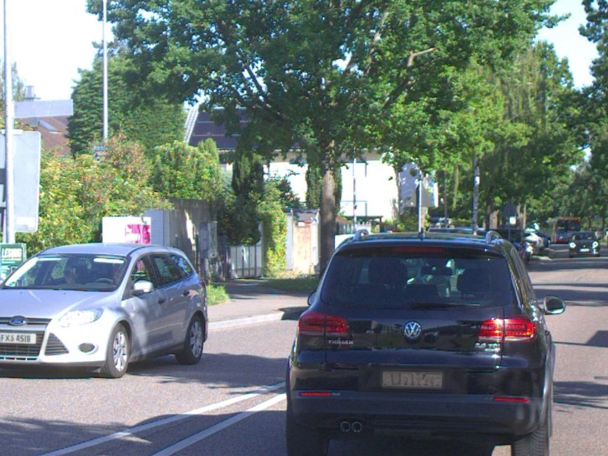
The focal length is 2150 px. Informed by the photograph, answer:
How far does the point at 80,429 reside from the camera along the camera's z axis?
669 inches

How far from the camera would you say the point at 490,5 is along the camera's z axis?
188ft

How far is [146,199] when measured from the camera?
47.9 meters

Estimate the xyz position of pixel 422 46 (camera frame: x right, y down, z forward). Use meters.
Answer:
(3.19, -4.85, 58.36)

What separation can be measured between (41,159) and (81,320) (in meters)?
11.6

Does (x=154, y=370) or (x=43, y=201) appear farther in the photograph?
(x=43, y=201)

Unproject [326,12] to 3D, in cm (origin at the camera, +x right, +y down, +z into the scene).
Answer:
(57, -560, 5650)

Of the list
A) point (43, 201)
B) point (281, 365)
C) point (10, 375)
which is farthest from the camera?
point (43, 201)

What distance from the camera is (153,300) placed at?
23.8 meters

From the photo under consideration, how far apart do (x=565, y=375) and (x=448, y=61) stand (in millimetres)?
46346

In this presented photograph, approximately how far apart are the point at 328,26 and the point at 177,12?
16.0ft

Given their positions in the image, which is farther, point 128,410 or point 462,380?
point 128,410

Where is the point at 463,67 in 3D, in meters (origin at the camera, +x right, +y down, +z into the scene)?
(4.47, -4.48, 60.93)

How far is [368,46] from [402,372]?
44906 millimetres

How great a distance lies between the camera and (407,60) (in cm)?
5869

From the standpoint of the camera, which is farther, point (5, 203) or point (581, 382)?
point (5, 203)

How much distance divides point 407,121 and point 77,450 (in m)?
44.9

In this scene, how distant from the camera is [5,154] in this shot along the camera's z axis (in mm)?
38596

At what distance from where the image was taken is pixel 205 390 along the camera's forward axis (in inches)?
842

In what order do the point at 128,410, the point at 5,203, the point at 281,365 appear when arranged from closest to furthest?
the point at 128,410 < the point at 281,365 < the point at 5,203

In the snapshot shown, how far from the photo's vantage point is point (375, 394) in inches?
559

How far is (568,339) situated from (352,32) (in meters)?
42.0

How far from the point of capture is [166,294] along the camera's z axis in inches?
953
